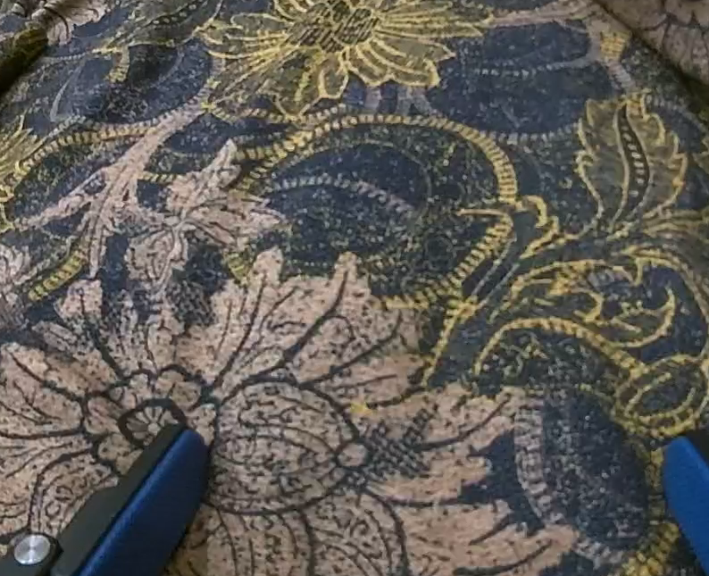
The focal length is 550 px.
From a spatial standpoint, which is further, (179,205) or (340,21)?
(340,21)

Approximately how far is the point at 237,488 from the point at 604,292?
90mm

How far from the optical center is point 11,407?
0.361ft

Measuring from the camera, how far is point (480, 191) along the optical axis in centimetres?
14.0

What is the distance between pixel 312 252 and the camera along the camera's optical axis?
132mm

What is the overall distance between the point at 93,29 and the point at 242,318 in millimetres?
186

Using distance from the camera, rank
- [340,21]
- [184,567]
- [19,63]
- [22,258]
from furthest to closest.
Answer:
[19,63] > [340,21] > [22,258] > [184,567]

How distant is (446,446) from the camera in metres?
0.104

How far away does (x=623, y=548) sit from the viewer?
82 millimetres

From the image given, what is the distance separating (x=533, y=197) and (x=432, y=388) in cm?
5.9

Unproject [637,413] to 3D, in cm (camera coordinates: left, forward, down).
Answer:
(-5.6, 9.8, 2.6)

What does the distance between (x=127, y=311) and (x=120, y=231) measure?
28mm

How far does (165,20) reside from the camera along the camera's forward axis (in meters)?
0.195

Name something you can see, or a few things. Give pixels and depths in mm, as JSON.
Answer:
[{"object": "shirt", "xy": [369, 167], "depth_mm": 146}]

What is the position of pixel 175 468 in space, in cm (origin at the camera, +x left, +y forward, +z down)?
(3.4, 9.4, 3.3)

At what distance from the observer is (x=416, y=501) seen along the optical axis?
9.8 centimetres

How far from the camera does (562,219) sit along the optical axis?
0.131 metres

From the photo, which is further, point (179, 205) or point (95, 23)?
point (95, 23)
